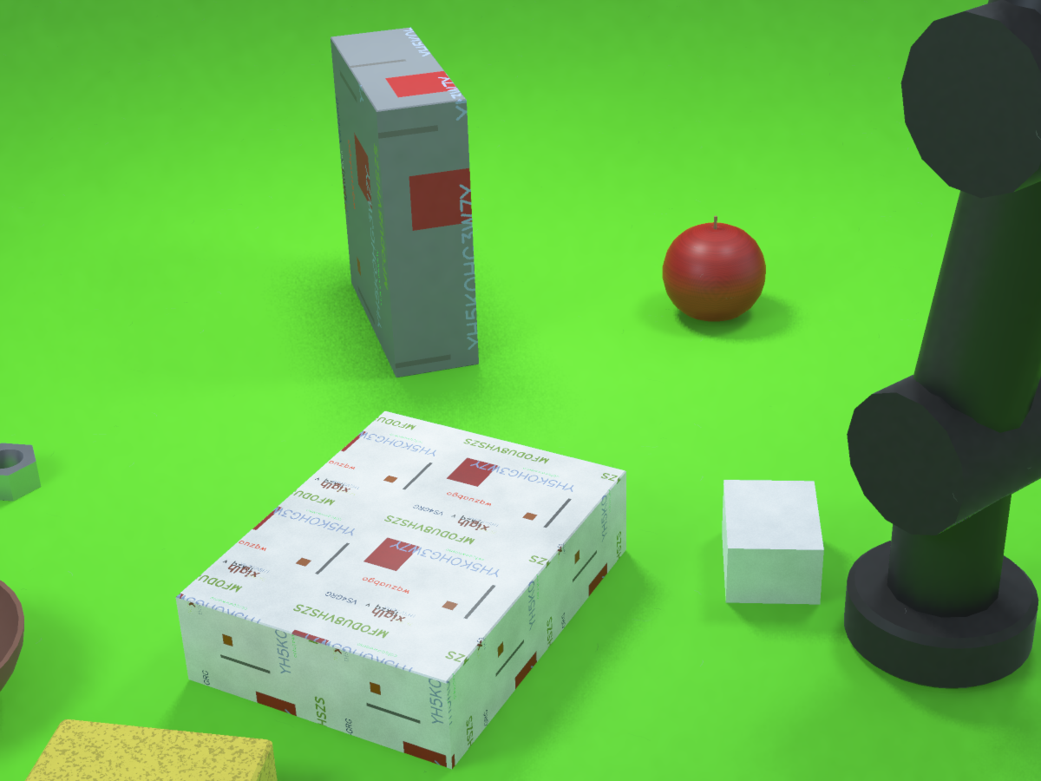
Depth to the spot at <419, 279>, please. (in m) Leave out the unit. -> 1.25
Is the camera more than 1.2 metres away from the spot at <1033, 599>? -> No
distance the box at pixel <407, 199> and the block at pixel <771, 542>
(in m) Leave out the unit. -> 0.37
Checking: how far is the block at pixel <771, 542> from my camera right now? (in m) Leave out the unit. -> 1.02
